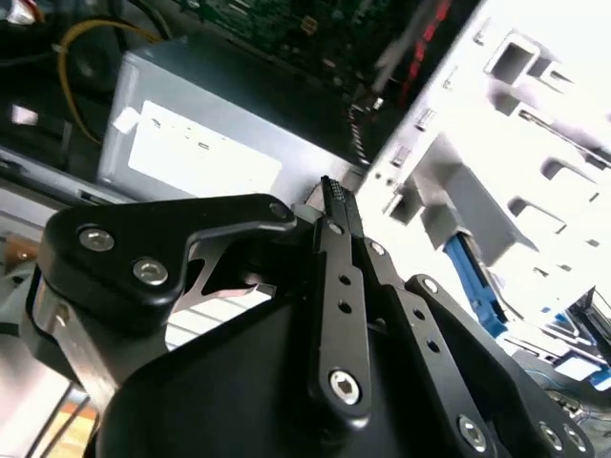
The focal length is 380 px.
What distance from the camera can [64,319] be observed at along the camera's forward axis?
0.074 metres

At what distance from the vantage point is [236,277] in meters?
0.108

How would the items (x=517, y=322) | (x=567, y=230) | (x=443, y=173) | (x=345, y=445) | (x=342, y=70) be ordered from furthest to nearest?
(x=567, y=230)
(x=443, y=173)
(x=342, y=70)
(x=517, y=322)
(x=345, y=445)

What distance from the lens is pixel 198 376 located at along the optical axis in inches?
2.45

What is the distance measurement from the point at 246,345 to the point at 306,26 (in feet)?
0.954

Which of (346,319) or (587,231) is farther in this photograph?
(587,231)

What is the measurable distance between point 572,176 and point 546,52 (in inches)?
4.84

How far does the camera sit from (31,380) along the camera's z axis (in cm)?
40.7

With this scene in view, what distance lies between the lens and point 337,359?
69mm

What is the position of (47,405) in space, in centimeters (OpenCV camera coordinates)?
(-30.2, 21.1, 43.9)

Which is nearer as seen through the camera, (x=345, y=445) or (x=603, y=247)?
(x=345, y=445)

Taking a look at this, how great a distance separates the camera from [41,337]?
82mm

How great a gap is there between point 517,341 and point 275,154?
9.17 inches

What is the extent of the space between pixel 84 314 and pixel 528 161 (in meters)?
0.396

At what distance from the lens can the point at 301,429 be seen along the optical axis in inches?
2.42

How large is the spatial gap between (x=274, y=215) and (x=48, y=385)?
463mm

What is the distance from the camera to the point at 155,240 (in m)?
0.082

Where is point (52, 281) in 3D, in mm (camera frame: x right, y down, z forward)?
(-49, 11, 72)

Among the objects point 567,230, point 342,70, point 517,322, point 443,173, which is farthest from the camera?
point 567,230

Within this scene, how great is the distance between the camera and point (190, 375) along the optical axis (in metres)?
0.062

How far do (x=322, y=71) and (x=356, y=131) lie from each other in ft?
0.261

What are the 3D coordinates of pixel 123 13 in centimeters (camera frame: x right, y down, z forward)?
(-14.9, -17.6, 30.8)

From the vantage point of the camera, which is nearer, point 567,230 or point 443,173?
point 443,173
